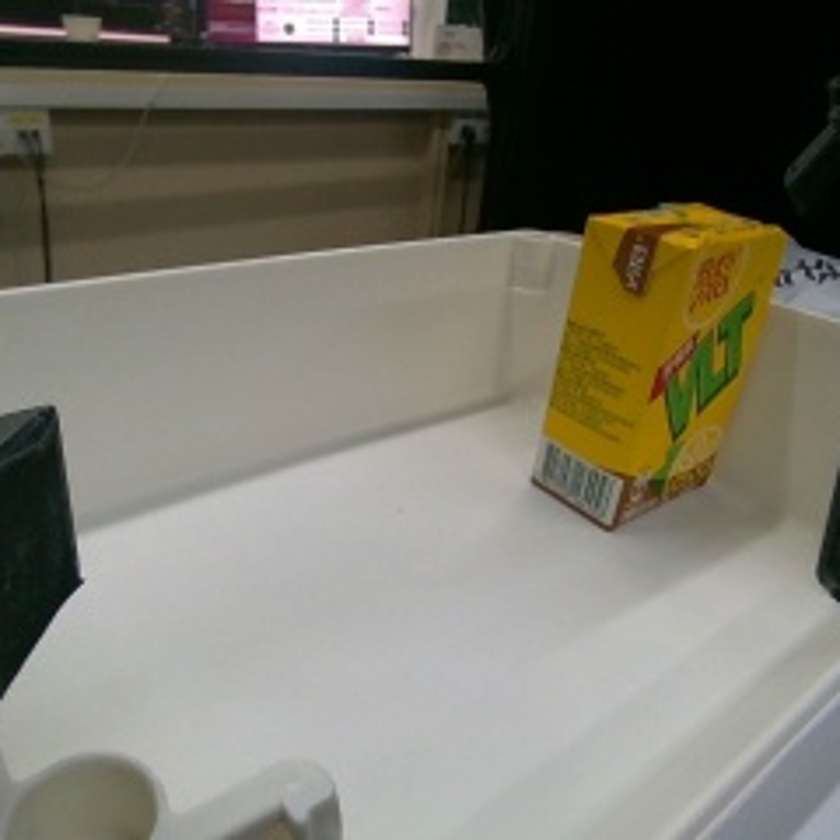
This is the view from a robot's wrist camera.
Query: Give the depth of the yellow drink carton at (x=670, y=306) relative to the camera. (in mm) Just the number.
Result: 244
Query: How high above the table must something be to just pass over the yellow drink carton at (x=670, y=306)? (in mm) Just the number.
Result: 111
